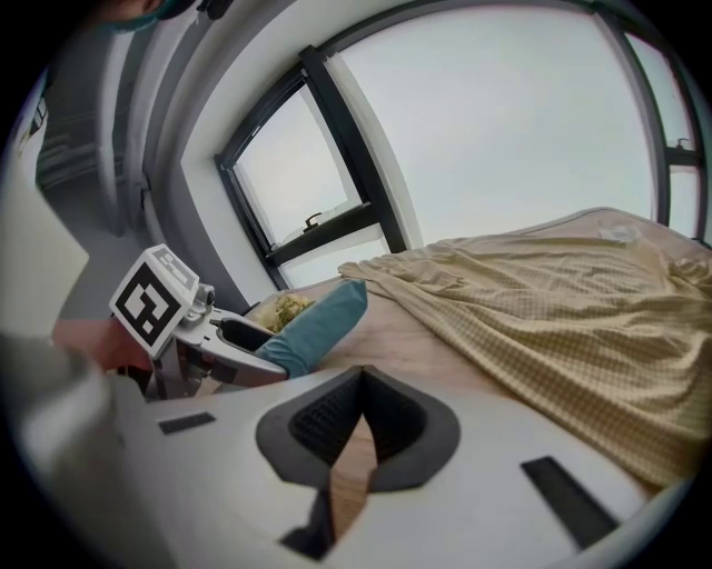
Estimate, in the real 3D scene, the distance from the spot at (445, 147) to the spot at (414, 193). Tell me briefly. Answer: Around 24.3 cm.
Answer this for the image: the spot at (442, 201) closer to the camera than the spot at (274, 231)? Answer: Yes.
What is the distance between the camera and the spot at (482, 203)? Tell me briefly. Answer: It's about 58.8 cm away.
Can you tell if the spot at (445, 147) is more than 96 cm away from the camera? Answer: No.
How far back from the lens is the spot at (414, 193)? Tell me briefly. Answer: 68.1 cm from the camera.
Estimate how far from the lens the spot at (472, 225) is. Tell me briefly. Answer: Estimated at 64.8 cm.
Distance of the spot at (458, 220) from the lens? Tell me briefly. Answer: It's about 66.4 cm away.
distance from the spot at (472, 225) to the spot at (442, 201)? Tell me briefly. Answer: Close to 17.2 cm.
